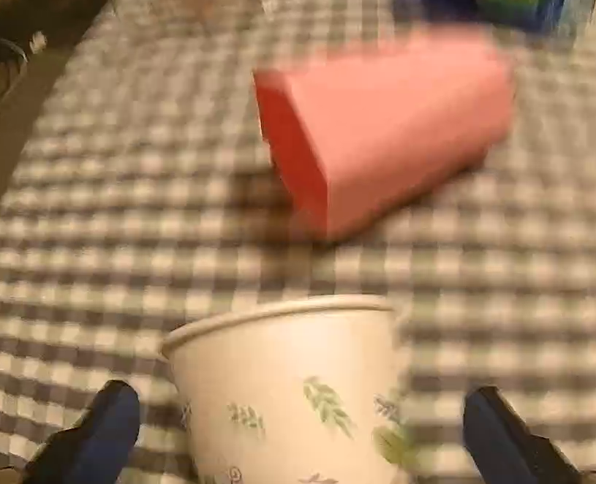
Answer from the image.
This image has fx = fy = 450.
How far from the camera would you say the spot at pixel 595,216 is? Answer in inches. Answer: 6.7 in
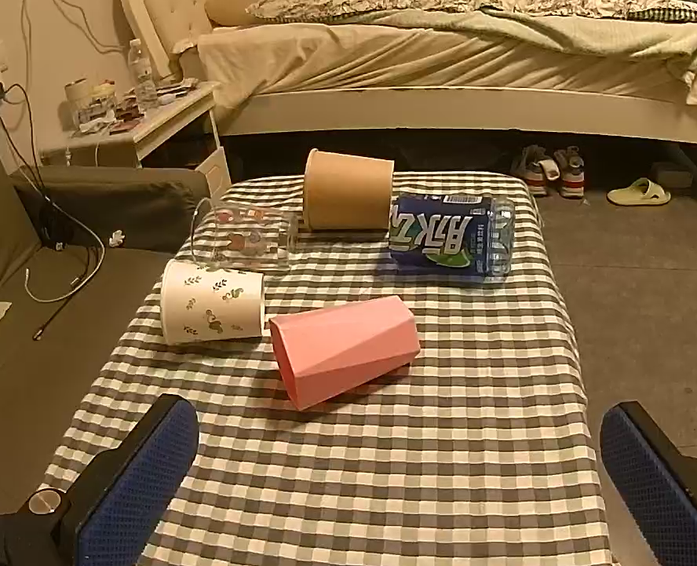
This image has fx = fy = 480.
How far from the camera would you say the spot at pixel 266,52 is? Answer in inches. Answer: 57.3 in
